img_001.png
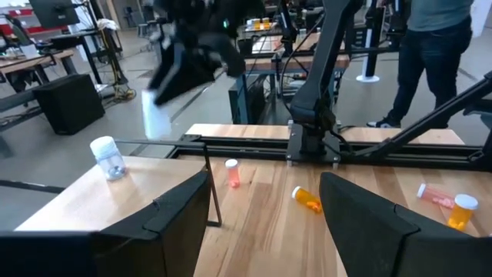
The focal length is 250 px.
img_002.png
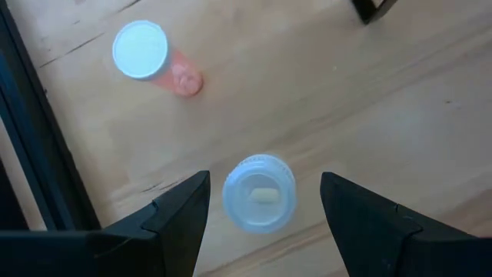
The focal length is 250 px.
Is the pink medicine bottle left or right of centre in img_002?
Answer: left
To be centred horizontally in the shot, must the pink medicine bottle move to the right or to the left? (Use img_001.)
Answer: left
